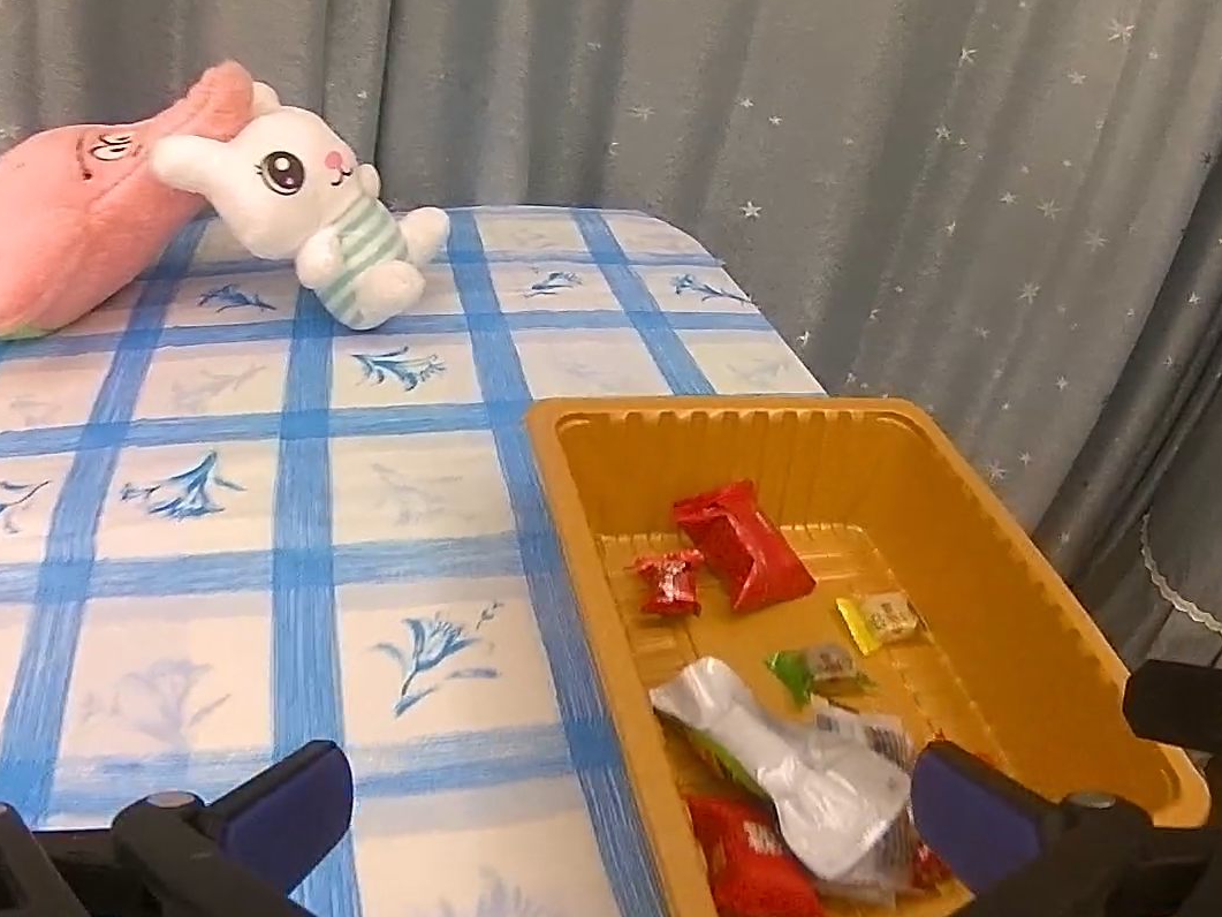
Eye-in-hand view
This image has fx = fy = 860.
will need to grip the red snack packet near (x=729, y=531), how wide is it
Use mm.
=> 35mm
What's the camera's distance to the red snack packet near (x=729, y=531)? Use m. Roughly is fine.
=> 0.40m
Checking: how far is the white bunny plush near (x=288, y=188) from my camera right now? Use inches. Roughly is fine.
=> 17in
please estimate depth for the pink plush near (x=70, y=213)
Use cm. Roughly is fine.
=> 42cm
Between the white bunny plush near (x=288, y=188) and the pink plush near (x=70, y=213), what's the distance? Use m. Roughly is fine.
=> 0.15m
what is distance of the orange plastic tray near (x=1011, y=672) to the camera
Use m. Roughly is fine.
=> 0.36m
